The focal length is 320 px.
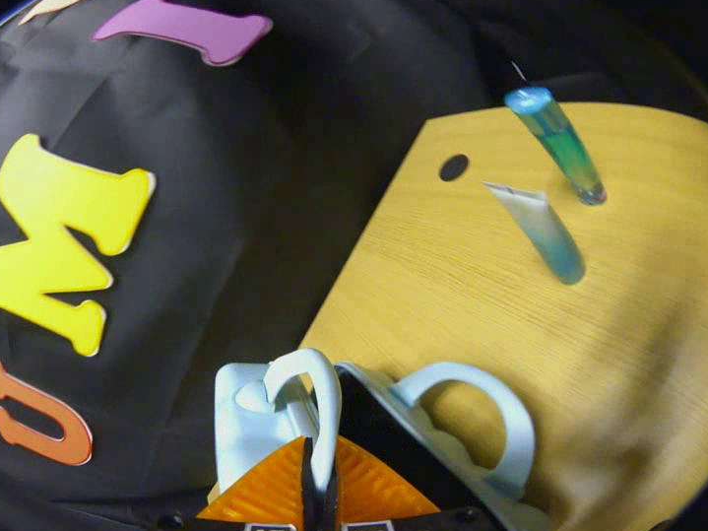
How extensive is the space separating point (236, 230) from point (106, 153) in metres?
0.244

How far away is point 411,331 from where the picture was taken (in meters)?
0.364

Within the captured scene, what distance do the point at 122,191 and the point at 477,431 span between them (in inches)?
20.76

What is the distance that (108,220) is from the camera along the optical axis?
1.095ft

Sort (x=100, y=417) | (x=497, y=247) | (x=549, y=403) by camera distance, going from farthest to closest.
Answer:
(x=100, y=417)
(x=497, y=247)
(x=549, y=403)

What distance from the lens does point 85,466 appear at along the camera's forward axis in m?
0.347

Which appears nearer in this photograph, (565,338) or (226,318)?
(565,338)

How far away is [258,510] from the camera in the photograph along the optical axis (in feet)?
0.205

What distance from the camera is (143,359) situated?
15.47 inches

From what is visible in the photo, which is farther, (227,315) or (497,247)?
(227,315)

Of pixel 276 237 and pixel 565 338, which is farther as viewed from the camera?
pixel 276 237

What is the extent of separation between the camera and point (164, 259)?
1.258 feet

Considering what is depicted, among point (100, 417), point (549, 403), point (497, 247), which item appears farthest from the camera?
point (100, 417)

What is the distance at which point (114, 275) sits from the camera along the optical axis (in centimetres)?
35.2

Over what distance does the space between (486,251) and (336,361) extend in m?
0.273

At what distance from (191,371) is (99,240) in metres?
0.282

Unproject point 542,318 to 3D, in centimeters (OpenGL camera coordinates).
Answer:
(17.3, -4.8, -24.5)

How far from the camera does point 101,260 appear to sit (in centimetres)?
33.8

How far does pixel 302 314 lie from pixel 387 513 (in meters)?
0.450

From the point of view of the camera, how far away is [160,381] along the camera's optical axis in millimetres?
413

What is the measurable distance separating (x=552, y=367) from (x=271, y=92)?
516mm

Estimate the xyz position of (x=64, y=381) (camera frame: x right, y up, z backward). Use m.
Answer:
(-0.504, -0.211, -0.329)

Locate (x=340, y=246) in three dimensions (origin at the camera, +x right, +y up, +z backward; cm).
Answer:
(-2.2, 3.5, -50.6)
